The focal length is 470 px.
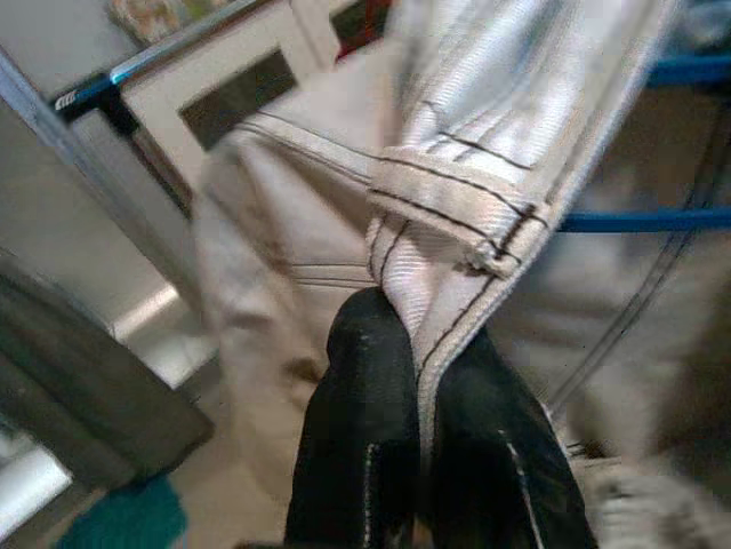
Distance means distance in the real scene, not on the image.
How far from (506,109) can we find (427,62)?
1.9 centimetres

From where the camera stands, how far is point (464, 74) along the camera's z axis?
0.291ft

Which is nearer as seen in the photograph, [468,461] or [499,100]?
[468,461]

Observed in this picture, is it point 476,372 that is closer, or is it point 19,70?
point 476,372

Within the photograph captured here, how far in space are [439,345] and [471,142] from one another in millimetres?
40

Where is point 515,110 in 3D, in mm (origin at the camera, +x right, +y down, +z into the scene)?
(30, -34, 93)

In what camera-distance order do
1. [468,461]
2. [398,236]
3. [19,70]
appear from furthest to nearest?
1. [19,70]
2. [398,236]
3. [468,461]

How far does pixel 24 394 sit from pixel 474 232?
109.8cm

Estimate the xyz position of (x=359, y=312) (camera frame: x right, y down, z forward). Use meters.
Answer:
(-0.001, 0.005, 0.071)

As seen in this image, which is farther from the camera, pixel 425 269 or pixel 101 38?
pixel 101 38

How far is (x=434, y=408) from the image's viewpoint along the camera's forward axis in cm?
6.7

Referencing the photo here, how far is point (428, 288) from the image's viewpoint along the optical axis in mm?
76

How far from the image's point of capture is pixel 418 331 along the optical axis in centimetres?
7.1

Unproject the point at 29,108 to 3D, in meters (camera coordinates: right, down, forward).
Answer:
(-0.645, -0.329, 0.884)

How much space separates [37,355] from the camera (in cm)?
90.2

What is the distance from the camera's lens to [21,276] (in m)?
0.876

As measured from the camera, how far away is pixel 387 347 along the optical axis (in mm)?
67

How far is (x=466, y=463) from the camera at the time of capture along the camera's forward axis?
0.197 feet

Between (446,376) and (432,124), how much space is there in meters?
0.050

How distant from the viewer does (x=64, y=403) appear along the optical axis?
92.6 centimetres

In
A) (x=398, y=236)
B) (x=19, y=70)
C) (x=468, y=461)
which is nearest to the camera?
(x=468, y=461)

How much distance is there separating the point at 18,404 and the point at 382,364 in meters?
1.112
